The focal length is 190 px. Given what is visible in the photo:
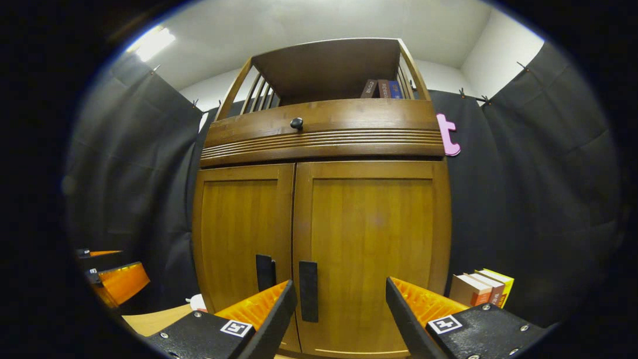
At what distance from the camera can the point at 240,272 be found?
34.9 centimetres

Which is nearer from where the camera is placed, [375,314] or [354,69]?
[375,314]

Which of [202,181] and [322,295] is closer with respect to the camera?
[322,295]

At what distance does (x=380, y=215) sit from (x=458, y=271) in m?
0.802

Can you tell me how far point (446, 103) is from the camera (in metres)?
0.898

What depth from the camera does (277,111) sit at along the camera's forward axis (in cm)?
42.2

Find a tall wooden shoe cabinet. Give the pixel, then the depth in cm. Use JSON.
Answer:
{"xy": [323, 212], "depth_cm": 33.1}

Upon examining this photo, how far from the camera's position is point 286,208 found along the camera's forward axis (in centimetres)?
35.5

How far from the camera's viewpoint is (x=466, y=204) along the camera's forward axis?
718 mm

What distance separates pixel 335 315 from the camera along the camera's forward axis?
274 millimetres

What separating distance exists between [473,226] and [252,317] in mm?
1015

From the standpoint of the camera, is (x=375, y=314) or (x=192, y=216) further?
(x=192, y=216)

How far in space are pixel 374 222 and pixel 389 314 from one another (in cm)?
21.5

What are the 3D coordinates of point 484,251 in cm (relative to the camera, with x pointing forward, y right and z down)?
(59.9, 83.6, 40.1)

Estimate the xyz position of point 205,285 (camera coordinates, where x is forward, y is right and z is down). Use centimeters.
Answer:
(36.1, -32.1, 31.1)

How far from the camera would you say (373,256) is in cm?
28.6

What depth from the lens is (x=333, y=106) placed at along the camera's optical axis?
1.272ft

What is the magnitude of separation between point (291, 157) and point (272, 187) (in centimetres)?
8.0
